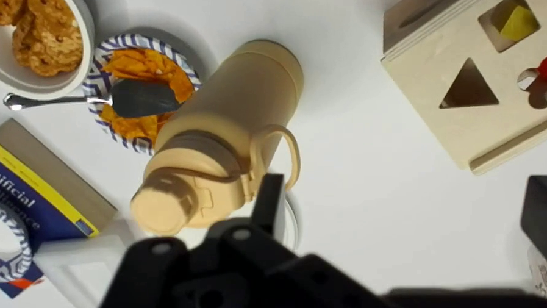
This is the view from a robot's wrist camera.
- Which is closest to the camera between the point at [260, 243] and the point at [89, 2]?
- the point at [260, 243]
- What distance separates the point at [514, 250] from the camera?
- approx. 58.5 centimeters
- Are the camera and the point at [274, 160] separated by more than 140 centimeters? Yes or no?
- no
